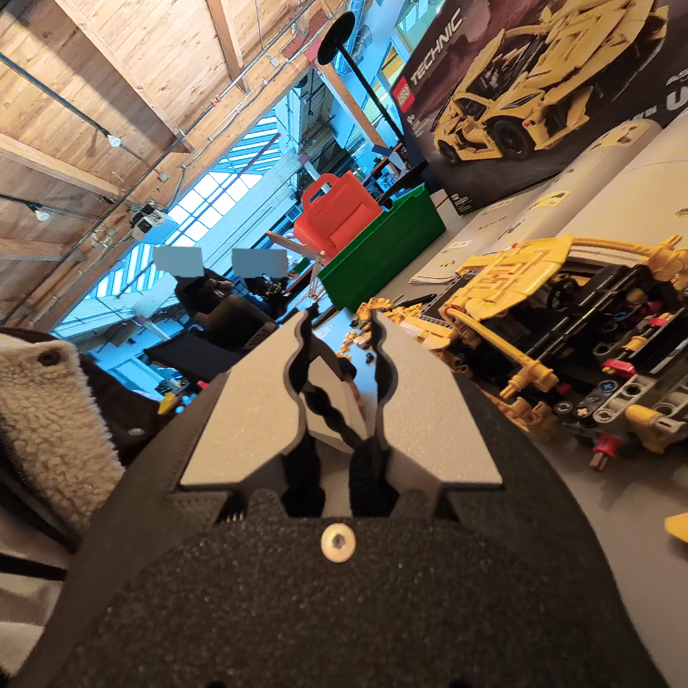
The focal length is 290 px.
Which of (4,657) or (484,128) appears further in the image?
(484,128)

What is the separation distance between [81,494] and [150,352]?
1.04 meters

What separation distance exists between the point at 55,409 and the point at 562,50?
583mm

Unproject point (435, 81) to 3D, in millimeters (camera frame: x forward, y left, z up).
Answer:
(442, -141, 402)

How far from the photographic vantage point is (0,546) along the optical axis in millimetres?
182

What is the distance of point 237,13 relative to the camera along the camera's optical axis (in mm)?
3576

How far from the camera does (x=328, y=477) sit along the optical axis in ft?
0.89

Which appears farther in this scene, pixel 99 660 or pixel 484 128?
pixel 484 128

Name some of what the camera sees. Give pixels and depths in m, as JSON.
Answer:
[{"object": "car model", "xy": [558, 327], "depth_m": 0.155}, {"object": "green bin", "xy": [383, 249], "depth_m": 0.592}]

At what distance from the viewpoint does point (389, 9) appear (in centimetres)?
446.9

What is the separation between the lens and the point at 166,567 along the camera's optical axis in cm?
4.7

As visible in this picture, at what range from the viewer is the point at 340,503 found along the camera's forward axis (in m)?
0.23

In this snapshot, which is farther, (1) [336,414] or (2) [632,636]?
(1) [336,414]

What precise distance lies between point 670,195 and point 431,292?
0.802 feet

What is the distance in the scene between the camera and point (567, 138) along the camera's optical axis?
1.204 feet

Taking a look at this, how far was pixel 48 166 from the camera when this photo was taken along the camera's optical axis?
2.89 m

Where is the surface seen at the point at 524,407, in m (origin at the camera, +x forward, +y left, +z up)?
(0.152, -0.095, -0.033)
